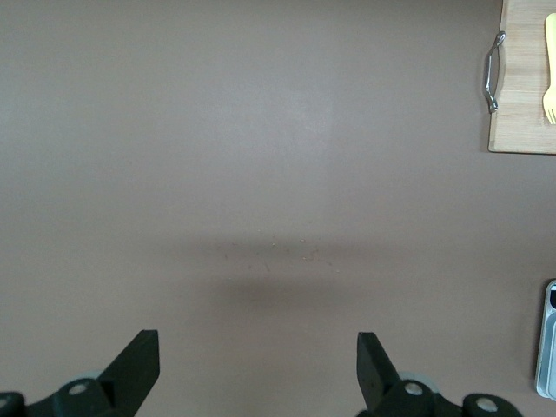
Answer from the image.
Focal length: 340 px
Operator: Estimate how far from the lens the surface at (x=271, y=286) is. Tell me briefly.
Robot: Close to 55.9 cm.
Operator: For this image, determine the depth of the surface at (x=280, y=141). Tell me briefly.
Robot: Somewhere near 52.9 cm.
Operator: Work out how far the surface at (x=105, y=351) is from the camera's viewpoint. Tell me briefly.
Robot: Roughly 57.6 cm.
